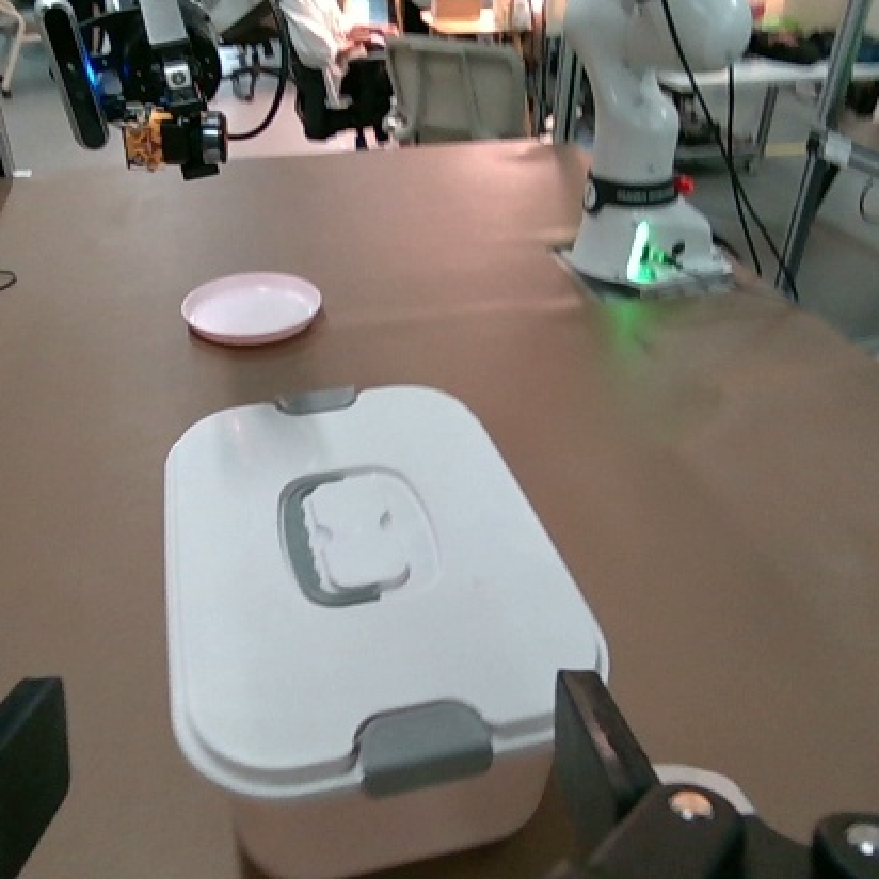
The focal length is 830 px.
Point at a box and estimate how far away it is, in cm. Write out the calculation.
Location: (376, 613)
Edge pixels: (168, 657), (583, 603)
Apparent size = √((583 − 168)² + (657 − 603)²) = 418 px
Actual size ≈ 23.7 cm
Distance from the camera = focal length × actual size / apparent size = 830 × 23.7 / 418 = 47.1 cm
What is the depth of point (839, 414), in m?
0.906
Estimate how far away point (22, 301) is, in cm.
117.5
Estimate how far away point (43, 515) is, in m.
0.778
